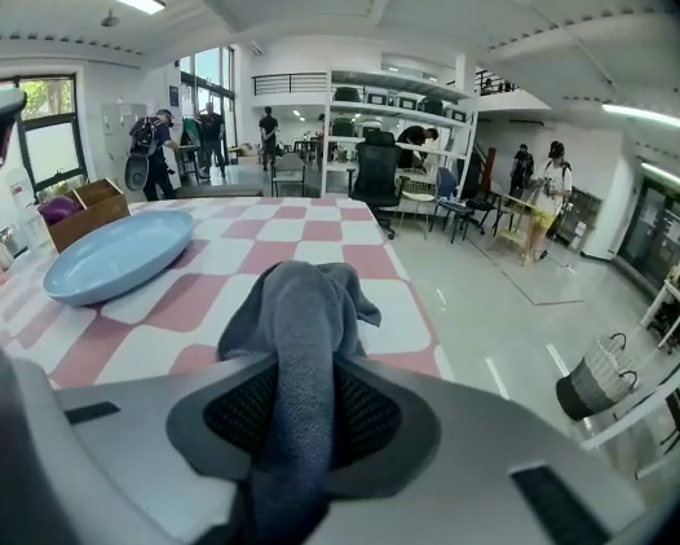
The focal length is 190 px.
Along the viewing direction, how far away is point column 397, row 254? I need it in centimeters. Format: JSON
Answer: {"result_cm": 199.4}
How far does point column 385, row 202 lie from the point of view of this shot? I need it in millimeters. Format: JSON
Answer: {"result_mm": 1892}
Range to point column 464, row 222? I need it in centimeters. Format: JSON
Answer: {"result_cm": 280.5}
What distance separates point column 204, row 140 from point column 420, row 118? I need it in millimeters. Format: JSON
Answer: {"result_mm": 4675}
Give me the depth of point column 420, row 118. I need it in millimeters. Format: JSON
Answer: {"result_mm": 2098}
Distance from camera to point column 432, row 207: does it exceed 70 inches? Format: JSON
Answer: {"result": true}
